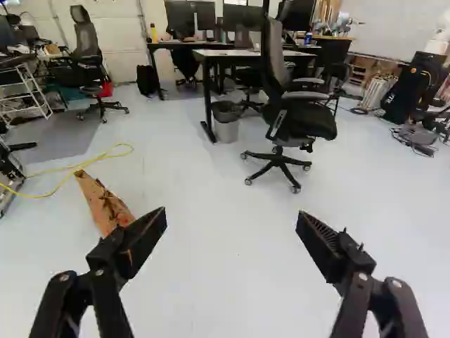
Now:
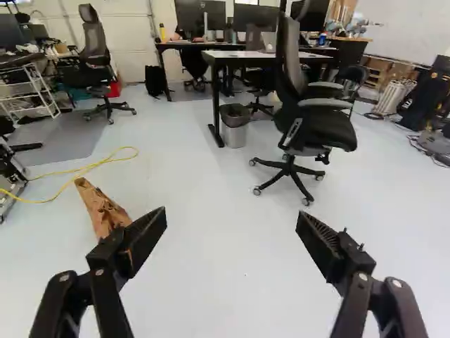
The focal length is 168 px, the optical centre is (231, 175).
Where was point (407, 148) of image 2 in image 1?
[390, 140]
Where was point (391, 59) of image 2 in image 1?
[374, 56]
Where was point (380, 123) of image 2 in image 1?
[365, 118]
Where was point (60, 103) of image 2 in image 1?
[52, 103]
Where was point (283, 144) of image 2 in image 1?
[270, 135]
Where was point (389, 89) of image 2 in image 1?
[373, 85]
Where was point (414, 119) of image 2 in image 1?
[396, 113]
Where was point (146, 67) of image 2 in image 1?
[138, 66]
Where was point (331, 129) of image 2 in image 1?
[313, 120]
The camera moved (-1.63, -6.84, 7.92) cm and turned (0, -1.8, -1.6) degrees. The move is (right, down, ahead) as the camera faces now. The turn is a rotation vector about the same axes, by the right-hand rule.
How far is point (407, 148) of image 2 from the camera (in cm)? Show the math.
Match in image 1: (390, 140)
Lens distortion: too large to triangulate
Estimated depth ≈ 193.9 cm
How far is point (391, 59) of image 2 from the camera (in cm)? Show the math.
Match in image 1: (374, 56)
Lens distortion: too large to triangulate
Estimated depth ≈ 349.1 cm
